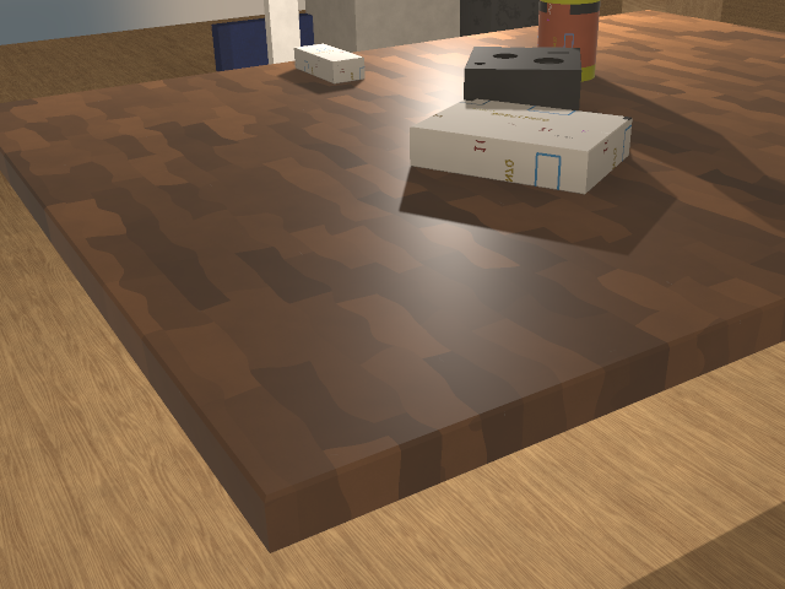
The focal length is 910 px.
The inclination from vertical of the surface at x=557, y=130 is 90 deg.
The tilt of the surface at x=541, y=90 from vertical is 0 deg.
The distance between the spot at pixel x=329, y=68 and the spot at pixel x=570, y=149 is 0.417 meters.
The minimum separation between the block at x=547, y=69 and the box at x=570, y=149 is 0.020 meters.
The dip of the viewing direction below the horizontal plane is 26 deg.
